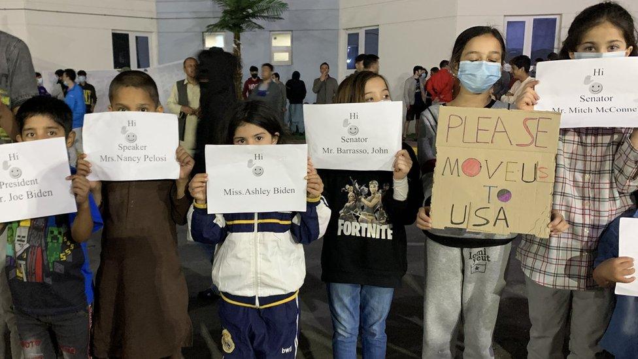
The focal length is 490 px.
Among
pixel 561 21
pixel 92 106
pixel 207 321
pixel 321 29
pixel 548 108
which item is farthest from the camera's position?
pixel 321 29

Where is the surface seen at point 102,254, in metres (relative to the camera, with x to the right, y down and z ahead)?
(-1.07, 0.37, 2.40)

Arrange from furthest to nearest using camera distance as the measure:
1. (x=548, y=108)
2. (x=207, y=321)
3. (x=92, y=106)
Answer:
(x=92, y=106) → (x=207, y=321) → (x=548, y=108)

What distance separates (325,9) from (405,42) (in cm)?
331

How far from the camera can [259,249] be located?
7.16 ft

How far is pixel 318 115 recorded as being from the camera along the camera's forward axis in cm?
234

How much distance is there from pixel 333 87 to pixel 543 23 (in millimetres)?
5437

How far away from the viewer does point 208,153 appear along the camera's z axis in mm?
2100

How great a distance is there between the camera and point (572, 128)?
2168mm

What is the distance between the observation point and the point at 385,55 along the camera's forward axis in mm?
14008

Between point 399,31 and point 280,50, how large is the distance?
4.46m

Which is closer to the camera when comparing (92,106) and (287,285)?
(287,285)

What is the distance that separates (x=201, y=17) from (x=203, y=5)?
404 millimetres

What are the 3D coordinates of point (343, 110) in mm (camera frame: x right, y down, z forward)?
(115, -323, 2299)

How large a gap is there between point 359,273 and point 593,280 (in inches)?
41.7

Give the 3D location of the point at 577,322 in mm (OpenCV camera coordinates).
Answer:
(1190, 656, 2250)

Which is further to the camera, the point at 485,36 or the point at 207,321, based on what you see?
the point at 207,321

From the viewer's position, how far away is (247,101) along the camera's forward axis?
2.32 meters

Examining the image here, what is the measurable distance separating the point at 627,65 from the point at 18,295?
2.82 meters

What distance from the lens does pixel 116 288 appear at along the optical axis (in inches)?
93.7

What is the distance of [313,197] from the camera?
220 centimetres

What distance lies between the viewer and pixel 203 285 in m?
4.28
